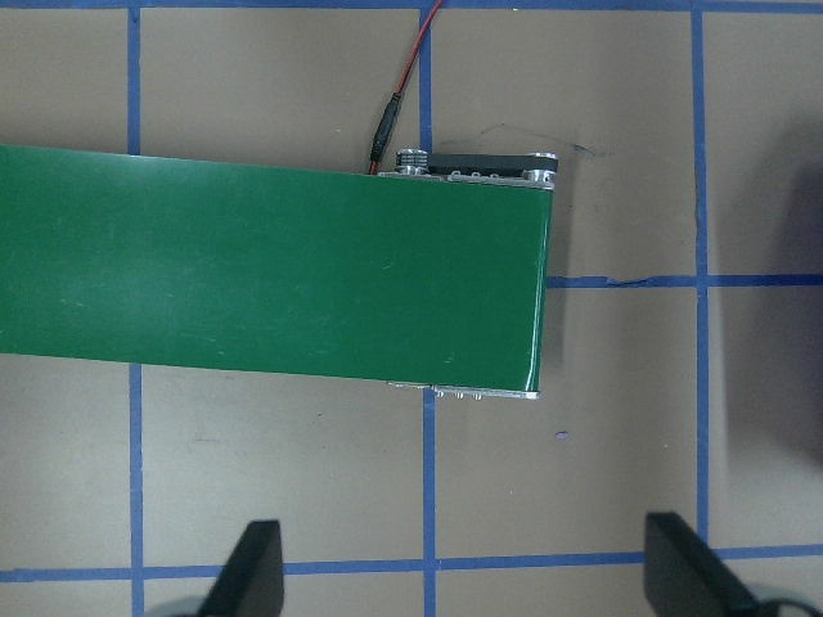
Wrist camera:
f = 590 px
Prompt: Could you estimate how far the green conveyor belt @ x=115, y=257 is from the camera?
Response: 16.9 inches

